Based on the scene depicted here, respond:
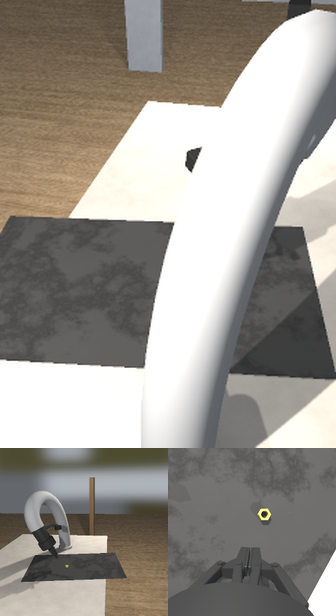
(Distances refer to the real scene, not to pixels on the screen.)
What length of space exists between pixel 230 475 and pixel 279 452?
84 mm

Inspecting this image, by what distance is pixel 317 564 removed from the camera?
0.221 metres

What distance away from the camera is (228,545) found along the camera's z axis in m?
0.198

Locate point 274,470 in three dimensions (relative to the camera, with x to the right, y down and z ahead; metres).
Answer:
(0.034, -0.093, 0.203)

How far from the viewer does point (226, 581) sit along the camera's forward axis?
0.657ft

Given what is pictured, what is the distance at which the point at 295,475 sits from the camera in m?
0.208

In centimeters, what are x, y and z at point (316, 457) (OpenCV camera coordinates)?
(10.4, -12.0, 21.2)

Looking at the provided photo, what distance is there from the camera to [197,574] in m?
0.194

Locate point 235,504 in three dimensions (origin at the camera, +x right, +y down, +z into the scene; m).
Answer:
(-0.023, -0.040, 0.197)

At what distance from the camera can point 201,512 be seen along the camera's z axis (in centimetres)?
19.1

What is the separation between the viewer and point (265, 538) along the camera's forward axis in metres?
0.206

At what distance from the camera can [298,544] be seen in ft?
0.703

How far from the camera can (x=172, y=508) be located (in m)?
0.185
